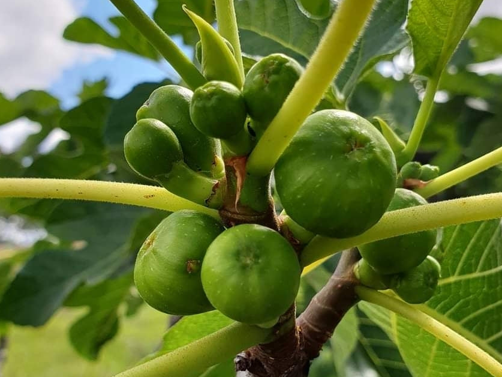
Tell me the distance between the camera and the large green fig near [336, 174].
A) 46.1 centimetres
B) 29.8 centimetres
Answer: B
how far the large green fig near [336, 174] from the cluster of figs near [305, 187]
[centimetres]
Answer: 1.1 centimetres
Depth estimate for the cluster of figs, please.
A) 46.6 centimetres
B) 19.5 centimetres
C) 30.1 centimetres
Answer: C
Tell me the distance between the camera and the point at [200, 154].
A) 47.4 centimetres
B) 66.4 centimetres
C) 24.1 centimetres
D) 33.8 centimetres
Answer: D
